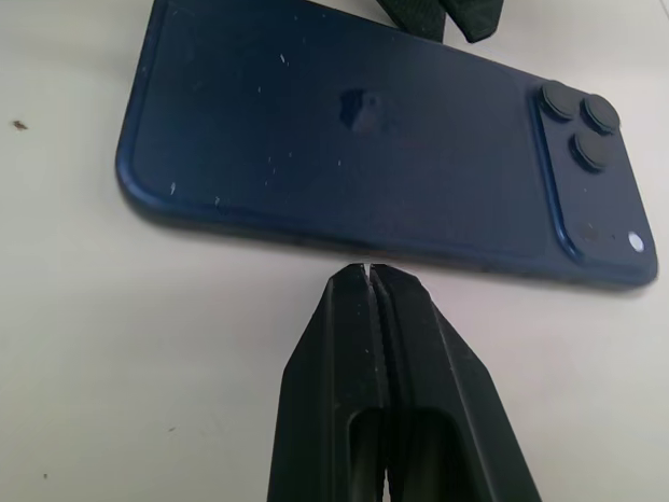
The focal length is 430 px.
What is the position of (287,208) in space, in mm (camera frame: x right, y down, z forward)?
(-11, -10, 102)

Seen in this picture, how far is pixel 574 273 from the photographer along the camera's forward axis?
0.13m

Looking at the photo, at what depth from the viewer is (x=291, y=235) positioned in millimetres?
102

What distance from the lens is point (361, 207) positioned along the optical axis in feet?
0.36

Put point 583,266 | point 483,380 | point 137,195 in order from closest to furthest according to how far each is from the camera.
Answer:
point 483,380 < point 137,195 < point 583,266

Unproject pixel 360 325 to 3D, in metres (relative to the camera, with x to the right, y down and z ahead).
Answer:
(0.004, 0.012, 0.068)

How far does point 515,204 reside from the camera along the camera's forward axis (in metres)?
0.13

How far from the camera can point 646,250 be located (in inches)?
5.68

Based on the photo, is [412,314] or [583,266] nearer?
[412,314]

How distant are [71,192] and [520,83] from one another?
0.479 ft

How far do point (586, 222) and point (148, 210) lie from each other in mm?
132

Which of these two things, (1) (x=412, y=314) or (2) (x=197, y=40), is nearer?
(1) (x=412, y=314)

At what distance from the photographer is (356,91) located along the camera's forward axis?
0.402 ft

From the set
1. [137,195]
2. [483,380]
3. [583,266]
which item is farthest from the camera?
[583,266]

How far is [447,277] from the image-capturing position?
12.0 cm

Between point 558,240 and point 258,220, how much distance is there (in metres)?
0.09

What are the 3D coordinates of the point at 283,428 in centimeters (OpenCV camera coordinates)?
(-0.7, 2.4, 5.7)

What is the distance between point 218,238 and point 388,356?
58mm

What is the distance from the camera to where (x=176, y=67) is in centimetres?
10.6

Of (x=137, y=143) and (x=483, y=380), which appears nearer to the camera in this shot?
(x=483, y=380)

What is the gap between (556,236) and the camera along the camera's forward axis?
0.437 feet

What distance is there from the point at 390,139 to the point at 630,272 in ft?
0.30
